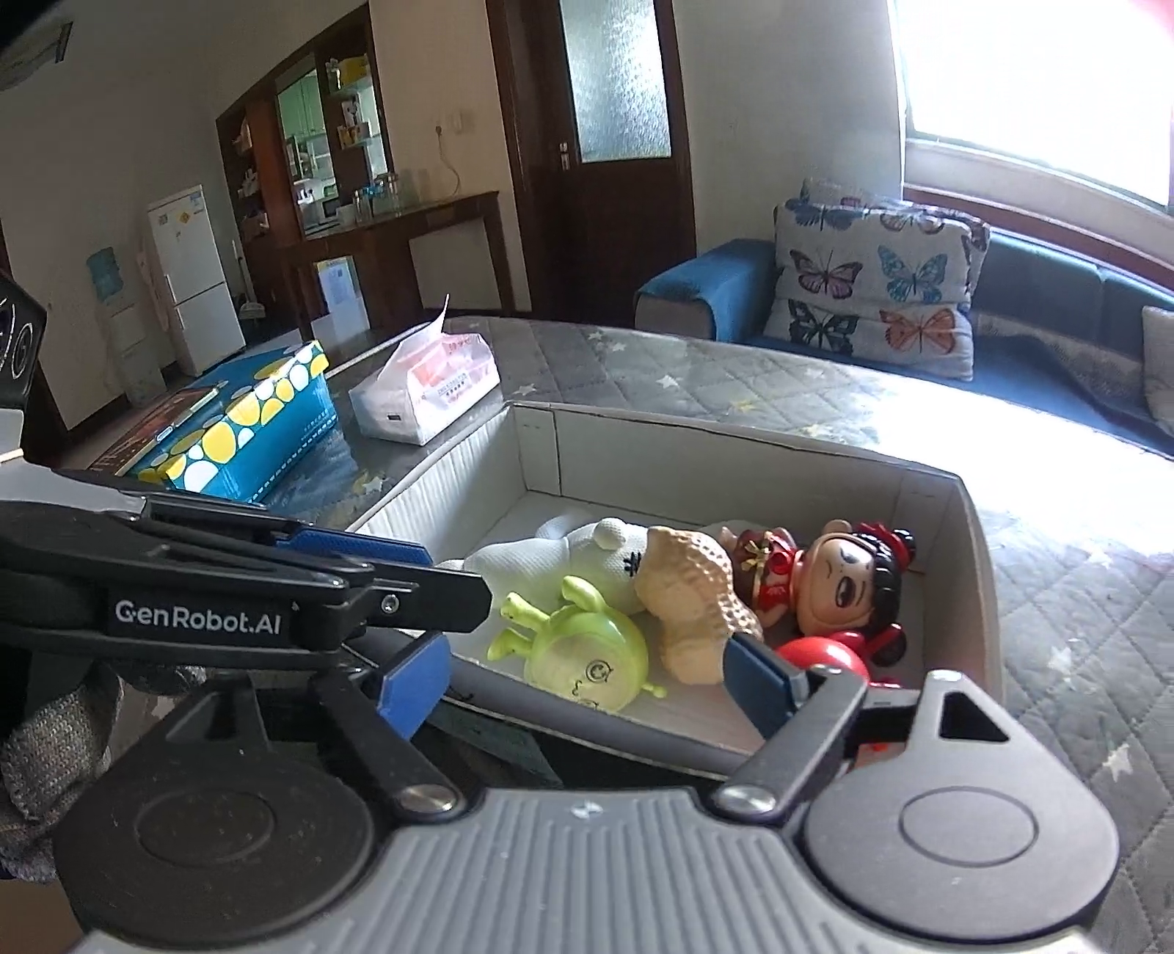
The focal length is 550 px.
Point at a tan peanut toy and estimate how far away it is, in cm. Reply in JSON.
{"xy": [698, 587], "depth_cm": 21.8}
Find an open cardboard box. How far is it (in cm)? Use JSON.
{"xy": [976, 557], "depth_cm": 19.4}
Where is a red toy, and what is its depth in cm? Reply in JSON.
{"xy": [821, 652], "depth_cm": 19.1}
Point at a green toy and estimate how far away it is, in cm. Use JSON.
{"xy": [587, 652], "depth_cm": 20.6}
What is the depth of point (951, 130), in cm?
152.2
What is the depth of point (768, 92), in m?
1.401
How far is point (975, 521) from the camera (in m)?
0.212
